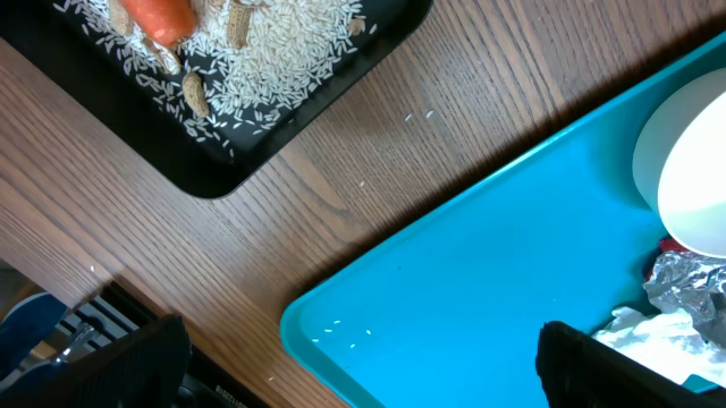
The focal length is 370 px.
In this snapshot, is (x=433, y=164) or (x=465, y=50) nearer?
(x=465, y=50)

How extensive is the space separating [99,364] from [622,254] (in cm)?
32.7

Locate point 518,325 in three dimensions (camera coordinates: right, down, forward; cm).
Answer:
(13.3, 10.5, 31.7)

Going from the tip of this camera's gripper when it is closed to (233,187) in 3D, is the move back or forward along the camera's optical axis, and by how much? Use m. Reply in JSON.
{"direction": "forward", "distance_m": 0.127}

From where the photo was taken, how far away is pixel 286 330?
12.25 inches

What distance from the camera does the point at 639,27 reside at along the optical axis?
21.5 cm

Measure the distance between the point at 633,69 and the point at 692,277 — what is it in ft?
0.542

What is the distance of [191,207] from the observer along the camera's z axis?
0.910 ft

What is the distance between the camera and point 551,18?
0.700 feet

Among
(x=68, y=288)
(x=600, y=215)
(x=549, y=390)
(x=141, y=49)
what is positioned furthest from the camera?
(x=68, y=288)

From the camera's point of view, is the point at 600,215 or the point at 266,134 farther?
the point at 600,215

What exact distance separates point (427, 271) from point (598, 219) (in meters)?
0.131

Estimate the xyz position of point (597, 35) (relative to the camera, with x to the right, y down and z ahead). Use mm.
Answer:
(138, -101, 217)

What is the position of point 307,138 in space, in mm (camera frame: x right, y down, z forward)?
(-38, -45, 250)

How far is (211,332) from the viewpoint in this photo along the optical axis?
0.335 metres

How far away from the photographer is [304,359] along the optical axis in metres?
0.327

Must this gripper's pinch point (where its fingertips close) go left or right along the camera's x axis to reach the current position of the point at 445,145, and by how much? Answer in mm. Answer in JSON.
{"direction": "right", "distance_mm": 56}

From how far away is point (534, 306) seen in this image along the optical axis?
30.7cm

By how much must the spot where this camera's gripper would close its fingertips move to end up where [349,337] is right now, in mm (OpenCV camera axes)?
(-12, 84, 232)

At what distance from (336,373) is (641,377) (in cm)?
31.8

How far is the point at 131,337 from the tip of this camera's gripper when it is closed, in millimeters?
52

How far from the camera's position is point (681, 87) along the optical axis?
0.220 meters

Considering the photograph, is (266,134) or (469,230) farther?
(469,230)

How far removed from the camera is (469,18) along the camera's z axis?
8.45 inches

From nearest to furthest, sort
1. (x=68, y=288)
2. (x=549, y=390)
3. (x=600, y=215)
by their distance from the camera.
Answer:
(x=549, y=390)
(x=600, y=215)
(x=68, y=288)

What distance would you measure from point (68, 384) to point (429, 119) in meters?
0.221
